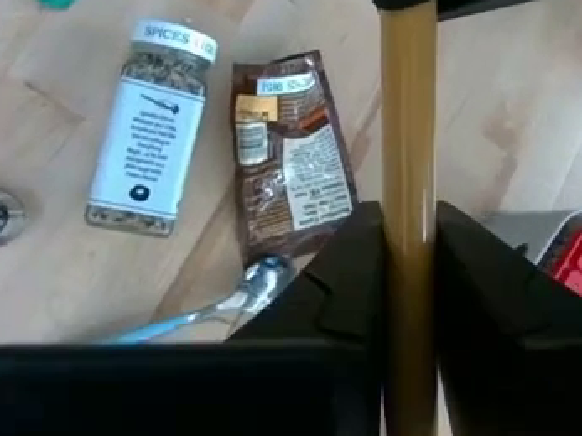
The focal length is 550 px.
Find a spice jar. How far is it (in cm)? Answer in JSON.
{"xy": [138, 183], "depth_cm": 26.7}
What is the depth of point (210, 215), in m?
0.32
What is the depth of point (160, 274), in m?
0.31
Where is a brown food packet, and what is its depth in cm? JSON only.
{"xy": [294, 185], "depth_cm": 33.1}
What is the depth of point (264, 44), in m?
0.34
